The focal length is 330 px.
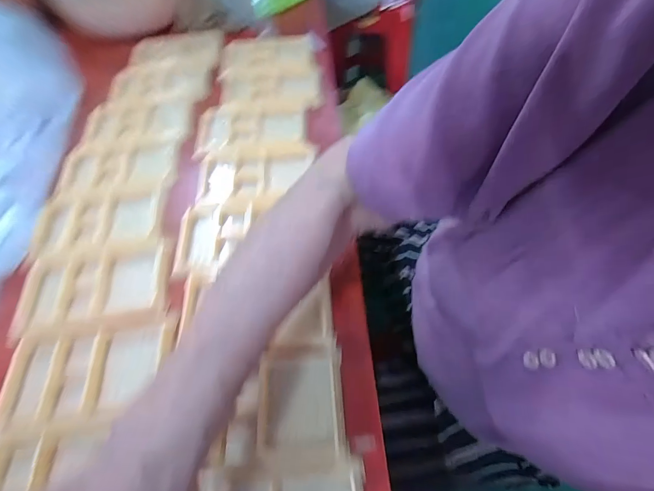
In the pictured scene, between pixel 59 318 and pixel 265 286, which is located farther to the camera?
pixel 59 318

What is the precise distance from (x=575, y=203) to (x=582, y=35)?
8.4cm

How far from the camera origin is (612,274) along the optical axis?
0.578ft

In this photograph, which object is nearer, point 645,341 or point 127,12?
point 645,341

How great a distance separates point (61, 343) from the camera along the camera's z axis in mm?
289

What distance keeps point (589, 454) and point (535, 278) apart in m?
0.133

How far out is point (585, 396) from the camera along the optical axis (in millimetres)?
224

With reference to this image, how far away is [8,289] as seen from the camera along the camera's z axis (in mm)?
311

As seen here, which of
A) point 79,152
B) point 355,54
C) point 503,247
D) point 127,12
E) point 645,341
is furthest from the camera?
point 355,54

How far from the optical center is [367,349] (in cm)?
27.6

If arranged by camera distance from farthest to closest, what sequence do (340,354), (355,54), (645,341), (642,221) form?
(355,54) → (340,354) → (645,341) → (642,221)

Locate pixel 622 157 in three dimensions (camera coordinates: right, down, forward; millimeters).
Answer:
(140, -42, 155)

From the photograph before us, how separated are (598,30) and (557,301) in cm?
15.1

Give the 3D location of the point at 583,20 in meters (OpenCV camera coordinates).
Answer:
(0.102, -0.090, 0.130)

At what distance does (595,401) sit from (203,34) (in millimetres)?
665

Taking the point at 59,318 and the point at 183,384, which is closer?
the point at 183,384

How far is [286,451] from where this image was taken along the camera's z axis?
237mm

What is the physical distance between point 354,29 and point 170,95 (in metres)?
0.793

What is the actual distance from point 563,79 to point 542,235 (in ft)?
0.304

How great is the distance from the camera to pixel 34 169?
388 millimetres

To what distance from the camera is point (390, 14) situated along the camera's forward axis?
1010 millimetres

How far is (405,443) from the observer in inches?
15.22

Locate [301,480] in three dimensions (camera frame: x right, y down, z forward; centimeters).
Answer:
(-1.8, 16.4, 22.9)
